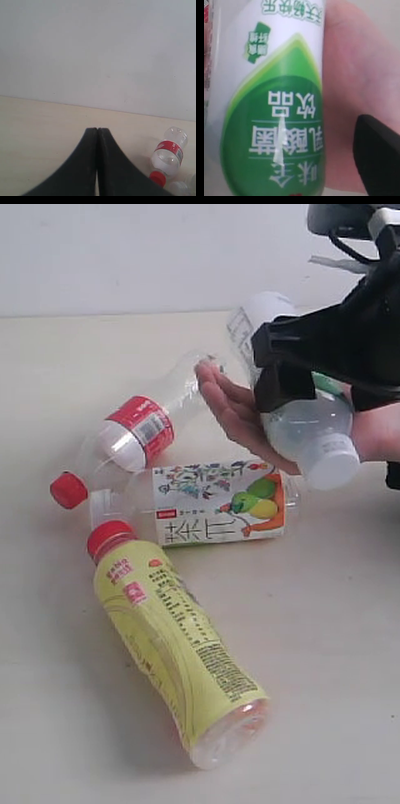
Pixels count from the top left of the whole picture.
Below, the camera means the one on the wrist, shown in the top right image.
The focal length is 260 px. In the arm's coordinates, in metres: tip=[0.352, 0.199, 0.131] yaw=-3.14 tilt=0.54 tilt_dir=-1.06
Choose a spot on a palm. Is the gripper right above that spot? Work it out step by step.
Palm: pixel (367, 65)
Where the gripper would land: (274, 133)
Gap right in the picture ≈ 0.042 m
Gap up in the picture ≈ 0.033 m
Picture right, in the arm's axes = (cos(yaw), sin(yaw)) = (cos(-3.14), sin(-3.14)) = (-1.000, -0.002)
Picture up, in the arm's axes = (-sin(yaw), cos(yaw)) = (0.002, -1.000)
Move = gap right × picture right + gap up × picture up = 0.042 × (-1.000, -0.002) + 0.033 × (0.002, -1.000) = (-0.042, -0.033) m
Target = tip + move = (0.352, 0.199) + (-0.042, -0.033) = (0.310, 0.166) m
Length of the move = √((-0.042)² + (-0.033)²) = 0.053 m
Lined up (within 0.02 m)? 0.053 ≥ 0.02, so no
